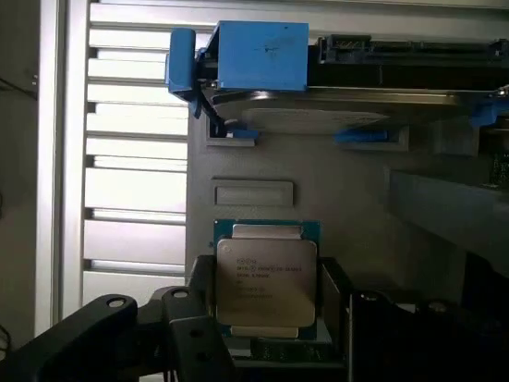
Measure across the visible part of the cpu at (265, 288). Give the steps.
Real size ≈ 4.5 cm
Edges: (265, 335), (267, 221)
Size in the image = √((267 − 265)² + (335 − 221)²) = 114 px
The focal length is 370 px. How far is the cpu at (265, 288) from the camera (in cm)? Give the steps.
Distance = focal length × real size / size in the image = 370 × 4.5 / 114 = 14.6 cm
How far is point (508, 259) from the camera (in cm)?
13.1
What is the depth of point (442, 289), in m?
0.254
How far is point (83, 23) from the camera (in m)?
0.265
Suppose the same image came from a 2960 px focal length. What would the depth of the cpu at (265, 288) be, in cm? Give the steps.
Distance = focal length × real size / size in the image = 2960 × 4.5 / 114 = 116.8 cm
